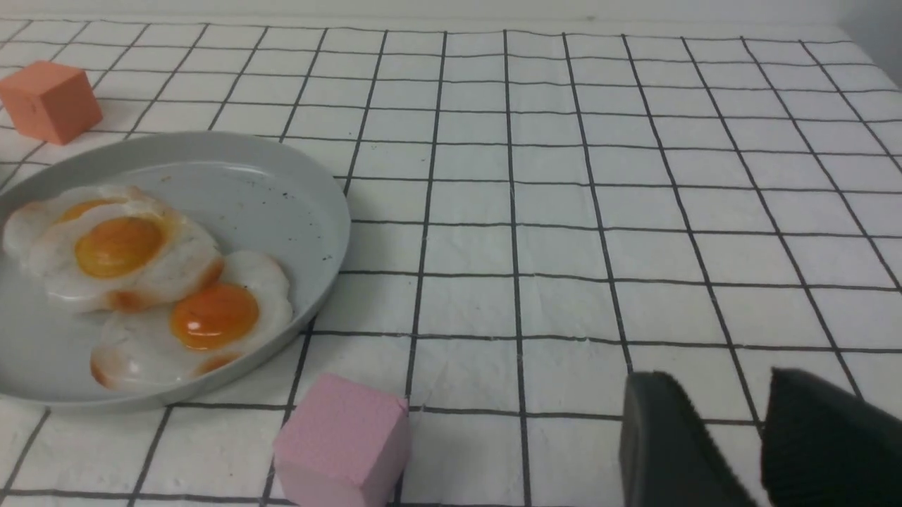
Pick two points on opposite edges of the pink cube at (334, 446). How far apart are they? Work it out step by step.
Actual span ~ 4.6 cm
Edges: (281, 429), (403, 468)
Span in the image = sqrt((403 - 281)**2 + (468 - 429)**2) = 128 px
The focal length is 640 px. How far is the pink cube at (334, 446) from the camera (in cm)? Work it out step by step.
Distance = focal length * actual span / span in the image = 640 * 4.6 / 128 = 23.0 cm
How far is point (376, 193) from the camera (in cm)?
36.4
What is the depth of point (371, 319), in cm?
29.6
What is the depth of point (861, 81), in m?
0.470
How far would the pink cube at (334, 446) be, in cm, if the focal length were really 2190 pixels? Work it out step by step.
Distance = focal length * actual span / span in the image = 2190 * 4.6 / 128 = 78.7 cm
